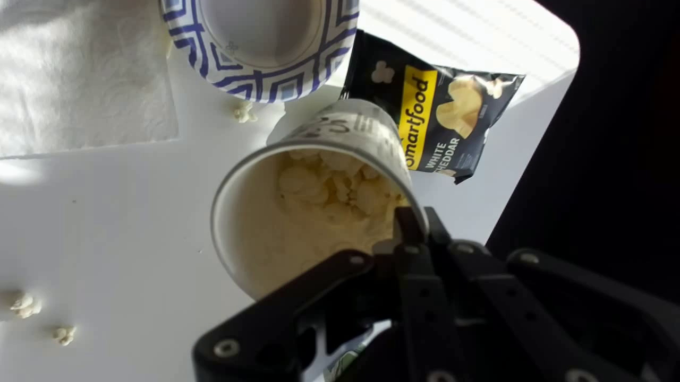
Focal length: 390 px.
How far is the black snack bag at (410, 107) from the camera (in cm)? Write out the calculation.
Actual size ~ 14.5 cm
Endpoints: (343, 88), (488, 129)
Size in the image = sqrt((488 - 343)**2 + (129 - 88)**2) = 151 px
Depth = focal length * actual size / size in the image = 390 * 14.5 / 151 = 37.5 cm
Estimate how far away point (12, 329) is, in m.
0.349
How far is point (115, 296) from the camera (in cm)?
37.1
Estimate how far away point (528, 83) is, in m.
0.435
